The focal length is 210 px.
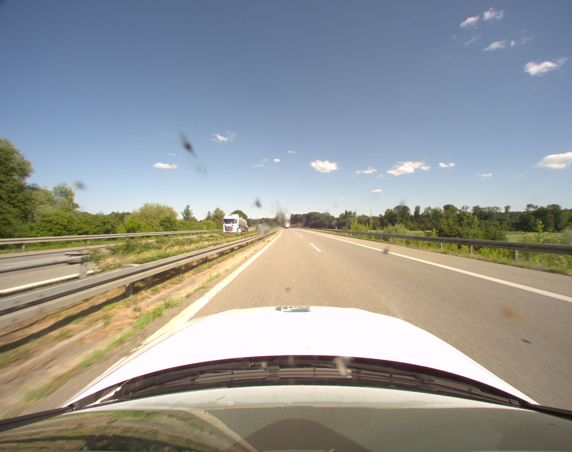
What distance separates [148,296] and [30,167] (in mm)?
34785

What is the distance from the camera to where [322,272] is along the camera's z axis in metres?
6.92

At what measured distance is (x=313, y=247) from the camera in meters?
15.2

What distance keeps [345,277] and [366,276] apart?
0.64m

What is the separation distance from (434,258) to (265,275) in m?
7.49

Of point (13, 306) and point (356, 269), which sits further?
point (356, 269)

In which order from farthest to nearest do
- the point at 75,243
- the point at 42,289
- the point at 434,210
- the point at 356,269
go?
the point at 434,210, the point at 75,243, the point at 356,269, the point at 42,289

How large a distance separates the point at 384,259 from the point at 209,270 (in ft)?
23.3

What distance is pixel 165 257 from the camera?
5.34 metres

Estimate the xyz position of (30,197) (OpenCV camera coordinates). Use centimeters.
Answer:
(-2368, -242, 1953)

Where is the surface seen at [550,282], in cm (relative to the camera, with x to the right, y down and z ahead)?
(637, 141, 524)

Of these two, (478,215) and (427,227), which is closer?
(478,215)

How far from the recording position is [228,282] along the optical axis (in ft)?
19.4

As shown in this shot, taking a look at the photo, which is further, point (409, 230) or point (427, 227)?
point (427, 227)

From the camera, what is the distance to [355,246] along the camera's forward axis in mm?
15223

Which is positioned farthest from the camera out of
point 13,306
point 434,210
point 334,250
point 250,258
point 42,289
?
point 434,210

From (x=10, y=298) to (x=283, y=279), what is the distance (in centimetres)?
479

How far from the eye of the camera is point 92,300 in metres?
4.02

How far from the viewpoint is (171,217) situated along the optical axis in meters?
37.5

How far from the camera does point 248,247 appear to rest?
51.3ft

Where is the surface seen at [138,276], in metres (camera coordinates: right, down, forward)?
(-3.00, 1.01, 4.22)

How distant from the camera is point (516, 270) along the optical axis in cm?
666

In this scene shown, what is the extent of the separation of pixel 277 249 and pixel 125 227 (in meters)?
24.0
